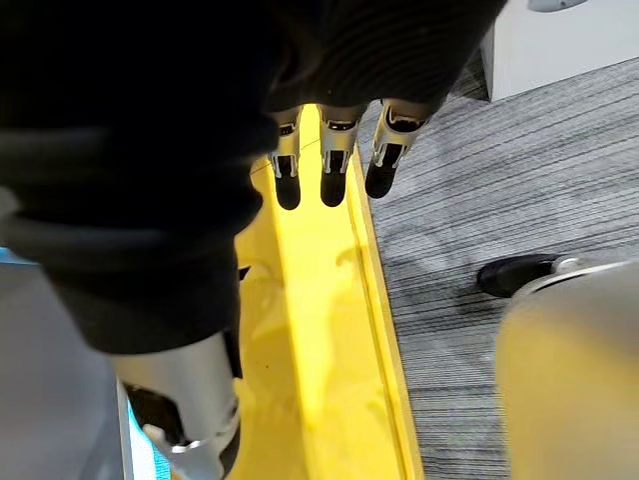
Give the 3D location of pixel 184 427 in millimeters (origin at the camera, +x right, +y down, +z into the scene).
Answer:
(-29, 40, 68)

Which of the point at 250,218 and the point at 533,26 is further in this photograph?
the point at 533,26

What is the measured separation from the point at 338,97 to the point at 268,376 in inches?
17.00

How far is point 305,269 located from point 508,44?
0.408m

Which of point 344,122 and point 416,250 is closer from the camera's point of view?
point 344,122

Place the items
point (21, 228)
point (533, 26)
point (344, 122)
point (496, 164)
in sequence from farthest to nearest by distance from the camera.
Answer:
point (496, 164), point (533, 26), point (344, 122), point (21, 228)

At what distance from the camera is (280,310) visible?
443mm

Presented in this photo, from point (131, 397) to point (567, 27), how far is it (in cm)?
57.2

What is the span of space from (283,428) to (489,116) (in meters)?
0.594

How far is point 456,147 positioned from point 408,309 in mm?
302

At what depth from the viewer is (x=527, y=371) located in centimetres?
13.2

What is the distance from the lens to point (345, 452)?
0.391 meters

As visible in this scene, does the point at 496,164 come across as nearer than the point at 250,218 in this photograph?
No

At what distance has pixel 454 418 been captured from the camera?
0.512 m

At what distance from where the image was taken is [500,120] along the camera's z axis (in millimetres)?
498

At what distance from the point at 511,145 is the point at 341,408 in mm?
488

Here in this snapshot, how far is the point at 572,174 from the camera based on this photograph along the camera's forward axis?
453 mm

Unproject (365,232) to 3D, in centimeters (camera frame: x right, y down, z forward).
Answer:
(7.7, -2.8, 41.7)

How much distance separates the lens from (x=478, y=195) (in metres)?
0.511

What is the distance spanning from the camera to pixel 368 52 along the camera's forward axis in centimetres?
6.1

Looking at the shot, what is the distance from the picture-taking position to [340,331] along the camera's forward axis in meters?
0.406

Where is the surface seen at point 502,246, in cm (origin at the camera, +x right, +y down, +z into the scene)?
(31.6, -1.0, 49.3)

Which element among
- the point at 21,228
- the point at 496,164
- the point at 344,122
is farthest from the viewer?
the point at 496,164
